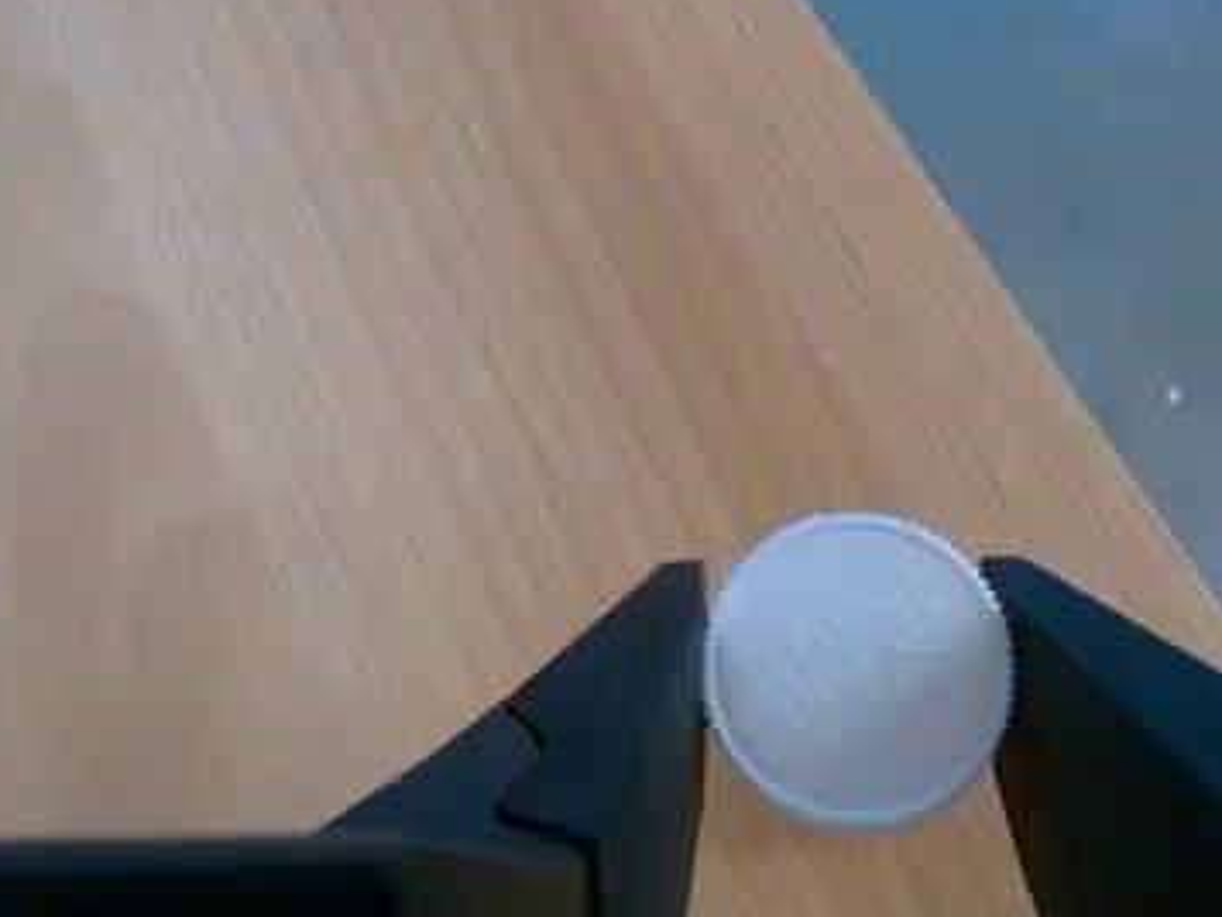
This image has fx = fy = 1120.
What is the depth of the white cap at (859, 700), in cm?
9.2
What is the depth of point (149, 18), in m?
0.178
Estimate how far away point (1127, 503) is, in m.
0.164
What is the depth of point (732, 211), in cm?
17.5
